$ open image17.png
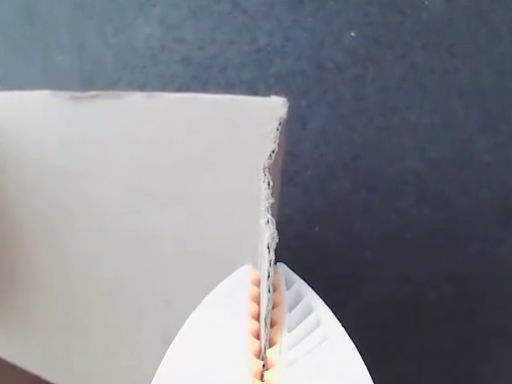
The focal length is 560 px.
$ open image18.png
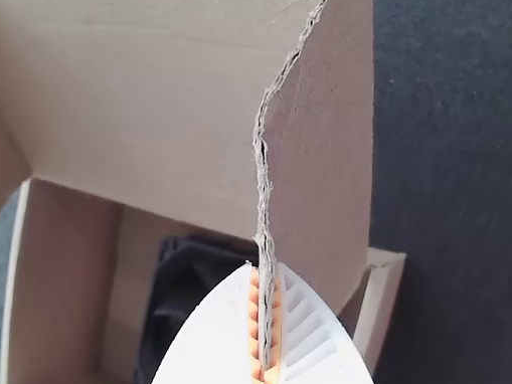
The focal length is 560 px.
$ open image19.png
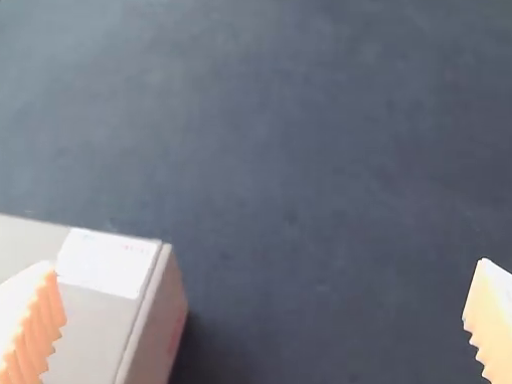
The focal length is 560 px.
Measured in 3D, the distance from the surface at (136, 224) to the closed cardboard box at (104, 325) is 181 millimetres.
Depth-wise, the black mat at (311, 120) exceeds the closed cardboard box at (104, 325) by 259 millimetres.
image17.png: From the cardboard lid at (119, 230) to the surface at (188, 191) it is 33 millimetres.
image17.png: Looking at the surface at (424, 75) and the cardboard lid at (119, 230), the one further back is the surface at (424, 75).
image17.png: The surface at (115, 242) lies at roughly 197 millimetres from the camera.
